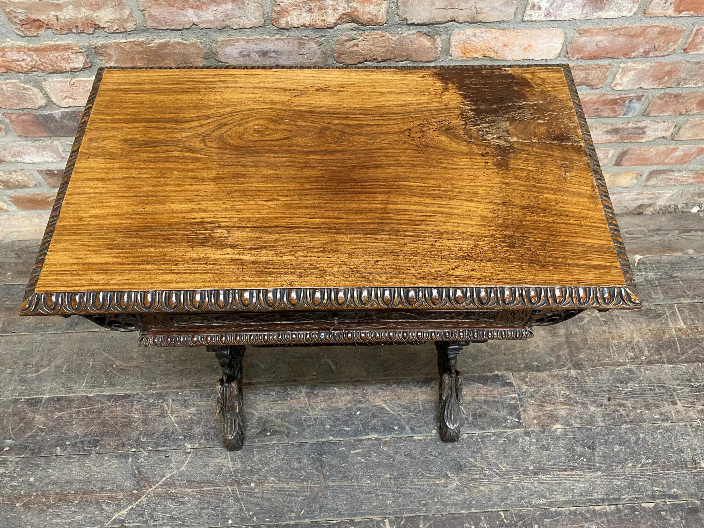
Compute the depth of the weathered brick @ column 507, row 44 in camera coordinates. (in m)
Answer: About 1.360 m from the camera.
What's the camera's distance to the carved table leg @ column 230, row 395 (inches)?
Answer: It's about 54.7 in away.
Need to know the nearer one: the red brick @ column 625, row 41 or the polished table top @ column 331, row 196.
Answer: Looks like the polished table top.
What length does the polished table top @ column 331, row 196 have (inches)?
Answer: Roughly 33.4 in at its longest.
